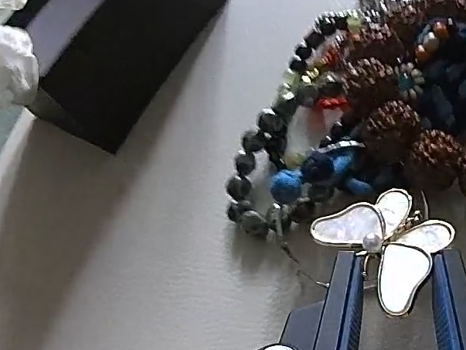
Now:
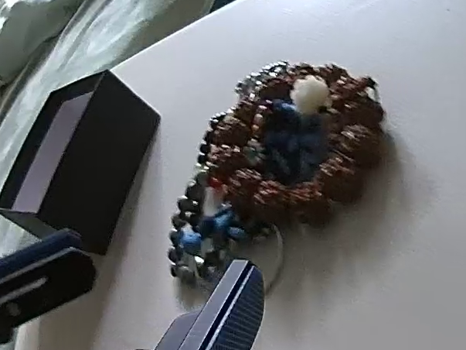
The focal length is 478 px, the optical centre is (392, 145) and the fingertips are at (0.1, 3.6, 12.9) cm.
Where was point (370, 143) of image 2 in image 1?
out of view
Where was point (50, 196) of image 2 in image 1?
[65, 58]
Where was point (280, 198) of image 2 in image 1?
[454, 160]
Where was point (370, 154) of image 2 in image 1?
out of view
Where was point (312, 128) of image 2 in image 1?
out of view
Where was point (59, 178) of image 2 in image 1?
[84, 38]
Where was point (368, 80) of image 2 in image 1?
out of view
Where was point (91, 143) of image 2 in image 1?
[137, 5]
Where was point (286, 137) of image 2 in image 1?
[458, 75]
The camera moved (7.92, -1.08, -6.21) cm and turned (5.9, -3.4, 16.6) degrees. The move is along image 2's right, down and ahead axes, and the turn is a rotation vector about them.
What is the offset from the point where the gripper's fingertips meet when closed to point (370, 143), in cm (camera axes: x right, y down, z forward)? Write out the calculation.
In image 1: out of view, so can't triangulate
Estimated depth ≈ 20.8 cm
Right of the camera = (x - centre x) × depth / focal length = (370 - 392) × 20.8 / 478 = -1.0 cm
Down from the camera = (y - centre y) × depth / focal length = (143 - 145) × 20.8 / 478 = -0.1 cm
Offset = (right, down, depth) - fingertips = (-1.0, -0.1, 20.8) - (0.1, 3.6, 12.9) = (-1.1, -3.7, 7.9) cm
Between the fingers? no
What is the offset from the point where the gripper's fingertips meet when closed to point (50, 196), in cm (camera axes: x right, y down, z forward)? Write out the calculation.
In image 1: (65, 58)
Lens distortion: too large to triangulate
Estimated depth ≈ 24.0 cm
Right of the camera ≈ -21.2 cm
Down from the camera ≈ 3.1 cm
Offset = (right, down, depth) - fingertips = (-21.2, 3.1, 24.0) - (0.1, 3.6, 12.9) = (-21.3, -0.5, 11.1) cm
Between the fingers? no
